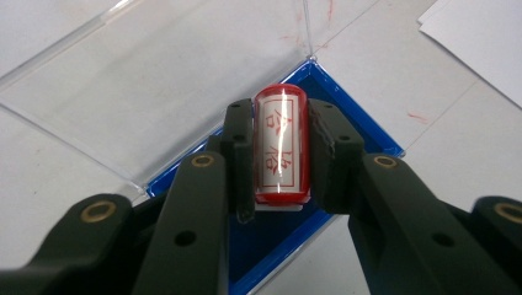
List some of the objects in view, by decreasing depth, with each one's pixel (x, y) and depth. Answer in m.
white paper: [485, 35]; 0.193 m
blue plastic box: [259, 247]; 0.149 m
white paper: [278, 122]; 0.112 m

